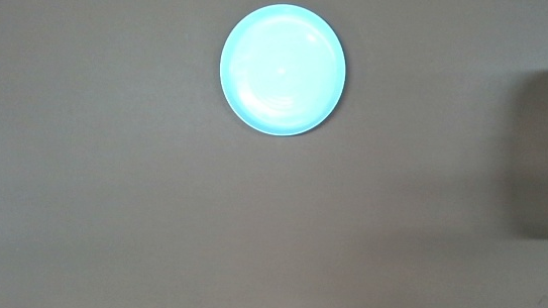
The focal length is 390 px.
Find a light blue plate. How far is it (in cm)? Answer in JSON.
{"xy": [283, 58], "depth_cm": 58.2}
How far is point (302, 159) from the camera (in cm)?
61.4
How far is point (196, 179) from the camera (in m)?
0.63
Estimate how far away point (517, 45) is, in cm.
57.0
